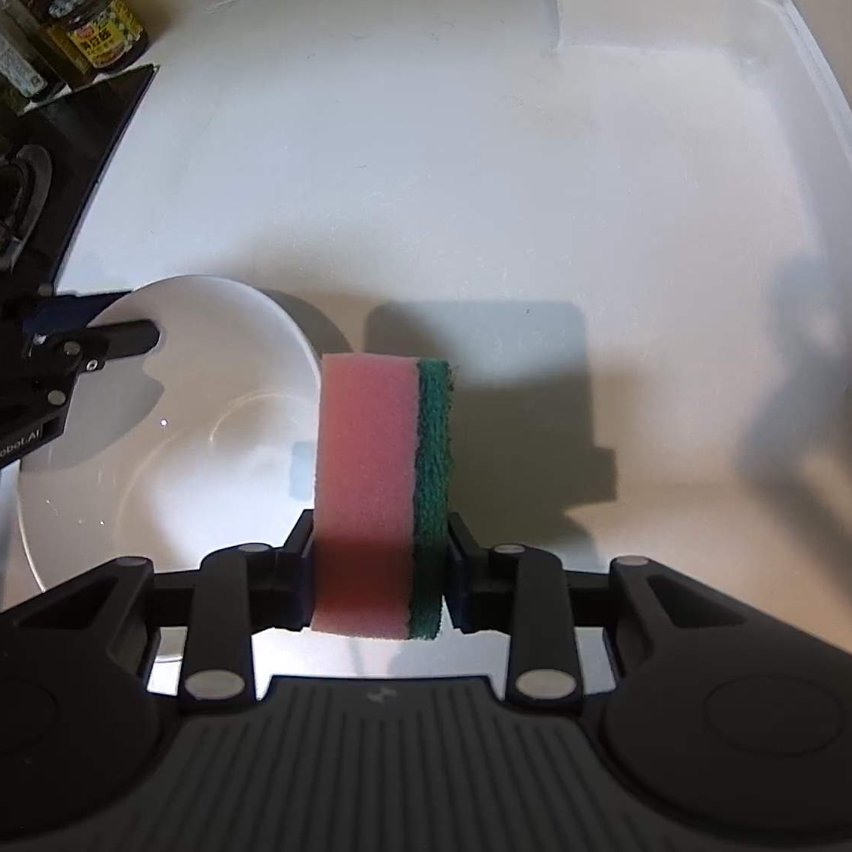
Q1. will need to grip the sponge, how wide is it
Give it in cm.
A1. 3.0

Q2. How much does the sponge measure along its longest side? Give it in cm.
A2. 6.7

